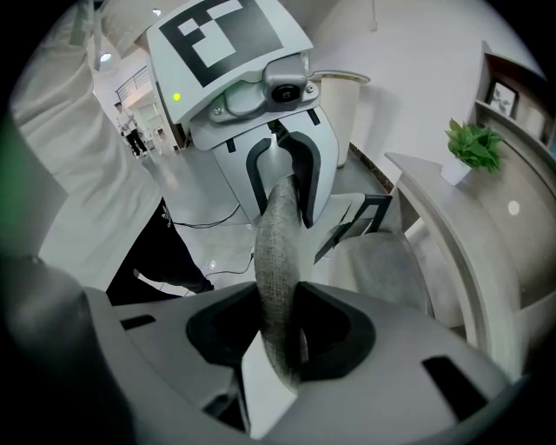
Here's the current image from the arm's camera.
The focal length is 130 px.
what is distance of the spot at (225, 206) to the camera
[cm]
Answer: 116.4 cm
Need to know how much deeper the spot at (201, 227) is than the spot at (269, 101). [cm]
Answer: 110.0 cm
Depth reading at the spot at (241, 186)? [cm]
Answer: 10.1 cm
